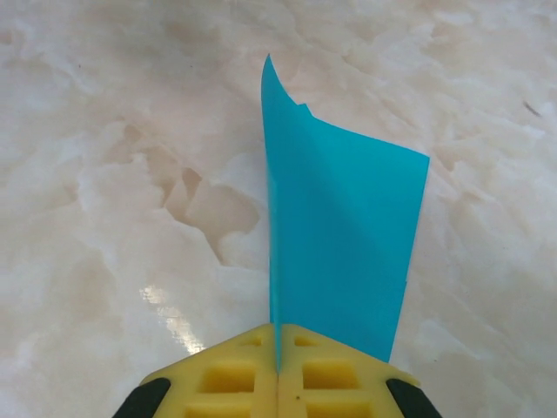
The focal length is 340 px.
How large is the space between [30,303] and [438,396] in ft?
0.45

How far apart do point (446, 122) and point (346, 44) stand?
0.07 metres

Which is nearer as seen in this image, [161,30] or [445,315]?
[445,315]

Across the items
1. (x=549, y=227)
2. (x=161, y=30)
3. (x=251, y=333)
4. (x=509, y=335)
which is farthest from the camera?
(x=161, y=30)

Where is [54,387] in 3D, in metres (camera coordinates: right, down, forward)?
(-0.067, 0.052, 0.101)

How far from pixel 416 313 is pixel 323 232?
45 mm

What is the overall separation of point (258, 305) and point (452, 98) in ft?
0.49

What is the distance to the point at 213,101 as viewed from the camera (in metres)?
0.16

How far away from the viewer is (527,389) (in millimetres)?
115

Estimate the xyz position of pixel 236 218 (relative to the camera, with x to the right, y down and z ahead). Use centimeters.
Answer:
(-1.7, 0.2, 13.4)

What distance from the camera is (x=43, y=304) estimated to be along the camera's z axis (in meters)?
0.11

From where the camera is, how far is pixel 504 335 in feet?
0.40

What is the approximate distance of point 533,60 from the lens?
207mm

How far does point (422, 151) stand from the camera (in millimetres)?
162

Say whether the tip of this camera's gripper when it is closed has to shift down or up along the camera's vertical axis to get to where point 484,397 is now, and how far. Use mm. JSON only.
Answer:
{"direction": "down", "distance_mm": 26}

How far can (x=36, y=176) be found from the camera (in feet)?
0.44

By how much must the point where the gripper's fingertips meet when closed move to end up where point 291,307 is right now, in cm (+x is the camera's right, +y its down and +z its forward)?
(0.4, -0.2, 2.7)

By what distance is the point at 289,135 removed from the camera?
0.16m

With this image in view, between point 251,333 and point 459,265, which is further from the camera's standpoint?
point 459,265

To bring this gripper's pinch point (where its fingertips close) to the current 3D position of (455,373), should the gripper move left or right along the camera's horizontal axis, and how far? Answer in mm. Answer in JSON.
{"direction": "right", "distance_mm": 59}

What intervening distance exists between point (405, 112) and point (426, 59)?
4.9cm

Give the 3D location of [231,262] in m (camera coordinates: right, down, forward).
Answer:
(-0.017, 0.018, 0.126)

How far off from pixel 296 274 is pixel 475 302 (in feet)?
0.23

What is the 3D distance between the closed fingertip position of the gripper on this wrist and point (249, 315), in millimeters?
26

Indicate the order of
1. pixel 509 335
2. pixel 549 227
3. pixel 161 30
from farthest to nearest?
pixel 161 30, pixel 549 227, pixel 509 335

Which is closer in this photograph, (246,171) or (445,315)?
(445,315)

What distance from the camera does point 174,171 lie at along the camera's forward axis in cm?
14.2
